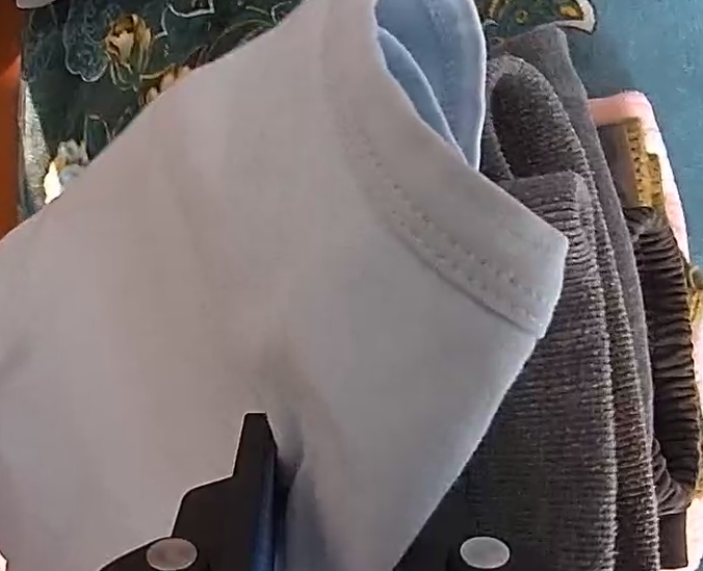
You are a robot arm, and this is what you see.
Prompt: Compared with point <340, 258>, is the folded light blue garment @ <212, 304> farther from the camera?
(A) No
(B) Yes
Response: (B)

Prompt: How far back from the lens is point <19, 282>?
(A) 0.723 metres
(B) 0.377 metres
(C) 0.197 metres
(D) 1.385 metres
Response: (C)

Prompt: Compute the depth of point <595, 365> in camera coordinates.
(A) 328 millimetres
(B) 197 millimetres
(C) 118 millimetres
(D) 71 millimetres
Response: (C)

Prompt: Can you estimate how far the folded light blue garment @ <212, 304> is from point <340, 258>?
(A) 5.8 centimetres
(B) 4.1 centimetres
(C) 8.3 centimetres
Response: (B)

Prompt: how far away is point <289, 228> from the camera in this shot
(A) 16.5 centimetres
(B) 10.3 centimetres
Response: (B)

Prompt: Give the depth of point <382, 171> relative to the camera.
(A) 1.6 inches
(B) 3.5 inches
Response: (B)

